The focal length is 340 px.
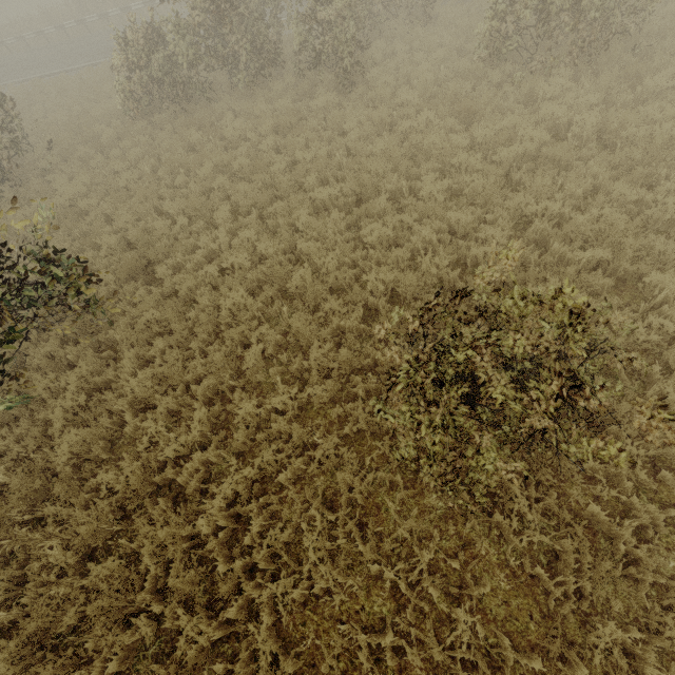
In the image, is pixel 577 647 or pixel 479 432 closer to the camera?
pixel 479 432

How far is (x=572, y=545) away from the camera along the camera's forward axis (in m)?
3.59

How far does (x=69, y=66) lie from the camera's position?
2045 centimetres

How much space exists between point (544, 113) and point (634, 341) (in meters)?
6.05

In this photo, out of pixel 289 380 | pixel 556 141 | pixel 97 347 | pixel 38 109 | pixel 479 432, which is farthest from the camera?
pixel 38 109

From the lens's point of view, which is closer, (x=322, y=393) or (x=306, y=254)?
(x=322, y=393)

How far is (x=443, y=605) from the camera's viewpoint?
3609 millimetres

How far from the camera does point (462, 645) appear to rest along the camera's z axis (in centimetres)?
335

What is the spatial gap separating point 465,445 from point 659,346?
12.7ft

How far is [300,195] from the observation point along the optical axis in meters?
7.77

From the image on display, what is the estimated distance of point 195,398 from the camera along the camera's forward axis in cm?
598

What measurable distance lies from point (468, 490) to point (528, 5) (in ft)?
37.9

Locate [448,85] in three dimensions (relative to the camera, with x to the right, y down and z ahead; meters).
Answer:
(3.27, -7.40, 9.93)

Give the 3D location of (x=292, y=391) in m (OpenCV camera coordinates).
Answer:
(-0.68, 0.83, 5.15)

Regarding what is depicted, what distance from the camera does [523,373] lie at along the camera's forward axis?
8.34ft

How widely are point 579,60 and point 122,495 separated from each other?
14.5m

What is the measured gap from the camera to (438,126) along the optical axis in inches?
342

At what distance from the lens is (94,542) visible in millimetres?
4727

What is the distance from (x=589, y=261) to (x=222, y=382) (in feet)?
21.7

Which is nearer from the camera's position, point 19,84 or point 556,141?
point 556,141

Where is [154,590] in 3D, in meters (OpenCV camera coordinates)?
(-2.42, 3.34, 4.46)

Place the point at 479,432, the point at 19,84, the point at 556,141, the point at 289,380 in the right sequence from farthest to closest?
the point at 19,84, the point at 556,141, the point at 289,380, the point at 479,432

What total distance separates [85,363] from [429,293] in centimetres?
670
